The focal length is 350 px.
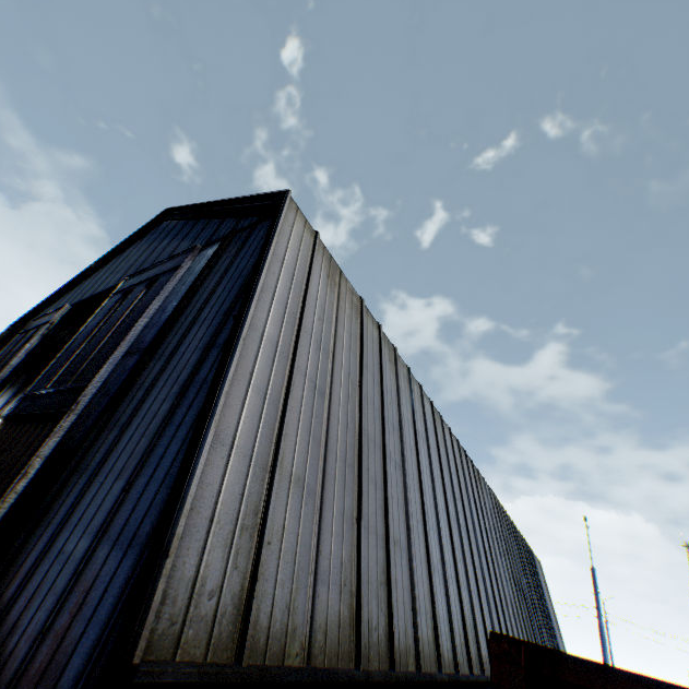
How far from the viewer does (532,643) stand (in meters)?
3.20

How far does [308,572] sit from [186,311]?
657 cm

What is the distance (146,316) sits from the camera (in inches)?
388

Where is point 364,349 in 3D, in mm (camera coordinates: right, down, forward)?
(601, 162, 10756)

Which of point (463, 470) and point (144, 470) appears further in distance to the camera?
point (463, 470)

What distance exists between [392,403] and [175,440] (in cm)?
767

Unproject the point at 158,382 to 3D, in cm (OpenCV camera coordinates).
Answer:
(-382, 78, 721)

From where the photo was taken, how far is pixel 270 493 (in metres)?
5.35

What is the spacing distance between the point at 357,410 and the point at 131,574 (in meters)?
5.87

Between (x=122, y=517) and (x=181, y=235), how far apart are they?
12.6 meters

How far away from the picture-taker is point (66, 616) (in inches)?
175

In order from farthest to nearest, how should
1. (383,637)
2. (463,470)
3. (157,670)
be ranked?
(463,470)
(383,637)
(157,670)

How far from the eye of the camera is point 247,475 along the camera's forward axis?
5.16 m

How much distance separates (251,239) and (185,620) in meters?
8.51

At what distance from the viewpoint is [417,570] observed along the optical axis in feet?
31.0

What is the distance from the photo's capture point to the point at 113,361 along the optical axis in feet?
29.5

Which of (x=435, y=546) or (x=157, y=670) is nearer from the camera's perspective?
(x=157, y=670)

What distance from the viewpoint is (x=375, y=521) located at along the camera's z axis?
819 cm

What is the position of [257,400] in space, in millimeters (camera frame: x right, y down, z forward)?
(-1467, 931, 5868)

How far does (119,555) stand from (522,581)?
2876 cm

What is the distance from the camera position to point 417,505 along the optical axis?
36.1 feet

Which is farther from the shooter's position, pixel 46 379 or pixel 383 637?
pixel 46 379

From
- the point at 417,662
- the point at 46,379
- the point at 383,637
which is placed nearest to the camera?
the point at 383,637
